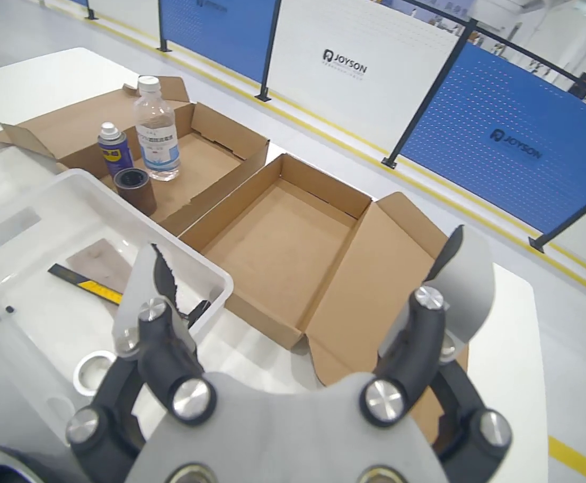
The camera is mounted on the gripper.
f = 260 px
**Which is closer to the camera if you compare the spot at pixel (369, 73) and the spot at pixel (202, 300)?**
The spot at pixel (202, 300)

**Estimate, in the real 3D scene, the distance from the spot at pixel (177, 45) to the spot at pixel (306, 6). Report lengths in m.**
~1.76 metres

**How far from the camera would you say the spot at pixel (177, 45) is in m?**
~2.80 metres

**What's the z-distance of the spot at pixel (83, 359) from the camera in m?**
~0.29 metres

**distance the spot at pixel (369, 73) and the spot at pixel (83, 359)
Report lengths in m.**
~2.50 metres

